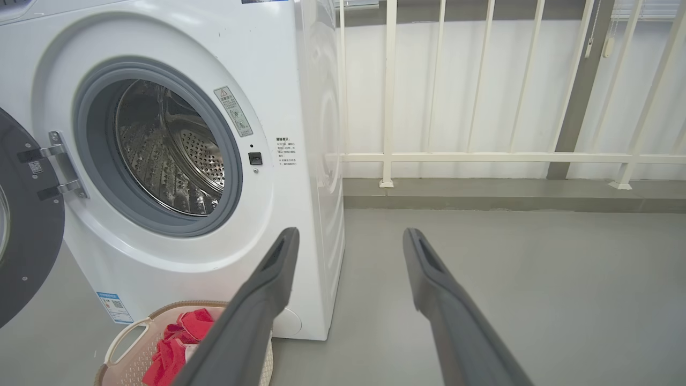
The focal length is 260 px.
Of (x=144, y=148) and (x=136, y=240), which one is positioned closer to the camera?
(x=136, y=240)

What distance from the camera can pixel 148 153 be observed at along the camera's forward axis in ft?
2.49

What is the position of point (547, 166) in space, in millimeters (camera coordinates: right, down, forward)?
(1084, -261, 1362)

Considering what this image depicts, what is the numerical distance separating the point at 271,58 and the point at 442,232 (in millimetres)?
960

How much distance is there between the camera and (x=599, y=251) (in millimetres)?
921

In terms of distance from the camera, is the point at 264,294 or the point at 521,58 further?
the point at 521,58

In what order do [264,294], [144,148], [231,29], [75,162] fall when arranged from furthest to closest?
1. [144,148]
2. [75,162]
3. [231,29]
4. [264,294]

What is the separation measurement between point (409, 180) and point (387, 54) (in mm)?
636

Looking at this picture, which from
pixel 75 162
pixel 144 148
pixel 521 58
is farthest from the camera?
pixel 521 58

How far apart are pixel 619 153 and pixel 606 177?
133 mm

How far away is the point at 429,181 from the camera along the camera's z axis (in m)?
1.45

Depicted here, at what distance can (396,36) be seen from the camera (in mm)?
1167

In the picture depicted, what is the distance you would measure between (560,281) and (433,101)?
2.959 ft

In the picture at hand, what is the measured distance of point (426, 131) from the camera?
4.376 ft

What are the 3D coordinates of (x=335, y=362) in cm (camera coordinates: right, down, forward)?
(-1.6, 34.5, 61.6)

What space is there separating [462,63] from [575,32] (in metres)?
0.51

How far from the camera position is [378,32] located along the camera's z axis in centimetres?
116.4

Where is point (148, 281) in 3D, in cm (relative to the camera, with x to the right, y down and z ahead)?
(-45.5, 15.4, 60.8)

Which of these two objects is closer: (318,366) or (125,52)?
(125,52)

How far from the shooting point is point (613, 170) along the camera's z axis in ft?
4.30

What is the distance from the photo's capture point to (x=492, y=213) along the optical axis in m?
1.24

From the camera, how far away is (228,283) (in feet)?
1.90

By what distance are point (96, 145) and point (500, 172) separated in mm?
1622
